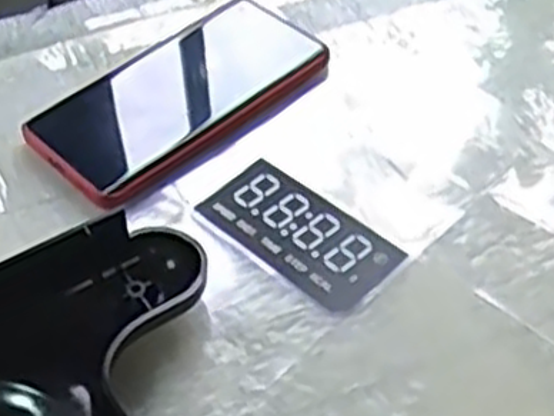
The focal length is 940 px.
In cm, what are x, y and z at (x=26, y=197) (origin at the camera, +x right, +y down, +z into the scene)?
(-12.6, -0.5, 46.5)

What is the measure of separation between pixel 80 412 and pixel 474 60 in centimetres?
35.4

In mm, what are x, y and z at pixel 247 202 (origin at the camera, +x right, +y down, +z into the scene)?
(-15, -3, 465)

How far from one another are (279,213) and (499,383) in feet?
0.416

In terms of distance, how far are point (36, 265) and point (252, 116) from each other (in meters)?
0.159

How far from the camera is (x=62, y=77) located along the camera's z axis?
1.685 ft

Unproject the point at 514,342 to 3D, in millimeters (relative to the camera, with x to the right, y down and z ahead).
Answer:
(98, 55, 415)

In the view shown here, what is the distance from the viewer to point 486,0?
0.600 meters

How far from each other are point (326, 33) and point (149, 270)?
214 millimetres

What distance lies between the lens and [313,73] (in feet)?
1.736

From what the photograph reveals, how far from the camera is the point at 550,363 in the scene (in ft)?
1.344

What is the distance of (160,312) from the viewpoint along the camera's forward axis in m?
0.393

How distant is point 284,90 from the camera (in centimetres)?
51.6

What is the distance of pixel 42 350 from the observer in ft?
1.275

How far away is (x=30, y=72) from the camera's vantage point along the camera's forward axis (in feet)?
1.732

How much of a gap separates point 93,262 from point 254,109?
144 millimetres

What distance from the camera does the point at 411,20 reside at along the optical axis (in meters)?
0.588
